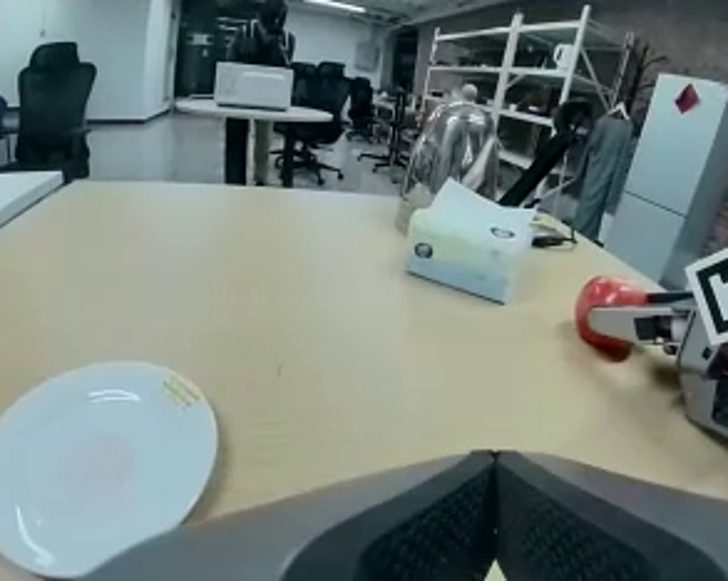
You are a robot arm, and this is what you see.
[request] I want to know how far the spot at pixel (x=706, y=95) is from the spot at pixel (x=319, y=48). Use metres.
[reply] 5.659m.
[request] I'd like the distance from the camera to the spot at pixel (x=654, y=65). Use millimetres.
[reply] 2100mm.
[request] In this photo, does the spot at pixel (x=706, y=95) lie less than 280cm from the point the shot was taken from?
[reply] Yes.
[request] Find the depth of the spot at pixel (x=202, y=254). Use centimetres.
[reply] 45.3cm.
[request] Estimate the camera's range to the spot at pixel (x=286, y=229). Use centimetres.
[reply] 54.5cm.
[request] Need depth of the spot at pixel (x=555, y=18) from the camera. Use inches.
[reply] 120.4in.
